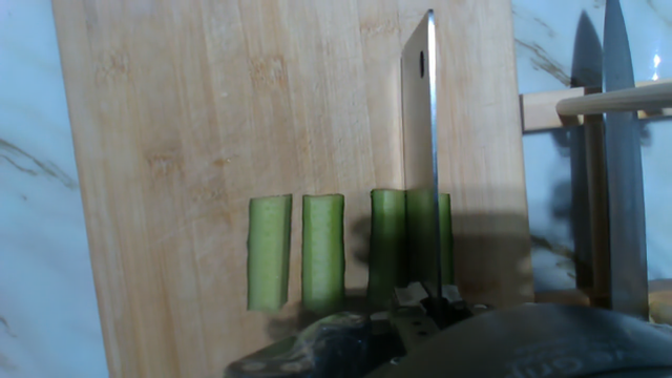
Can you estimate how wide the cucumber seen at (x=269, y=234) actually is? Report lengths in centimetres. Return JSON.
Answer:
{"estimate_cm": 2.2}
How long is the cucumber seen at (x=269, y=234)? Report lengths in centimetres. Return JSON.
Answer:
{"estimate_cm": 6.0}
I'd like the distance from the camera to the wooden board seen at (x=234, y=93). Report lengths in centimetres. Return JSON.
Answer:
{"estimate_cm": 24.9}
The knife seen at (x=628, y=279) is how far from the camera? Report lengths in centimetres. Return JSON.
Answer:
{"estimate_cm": 23.7}
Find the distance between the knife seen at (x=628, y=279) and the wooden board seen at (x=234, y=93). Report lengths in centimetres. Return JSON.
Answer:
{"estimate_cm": 22.0}
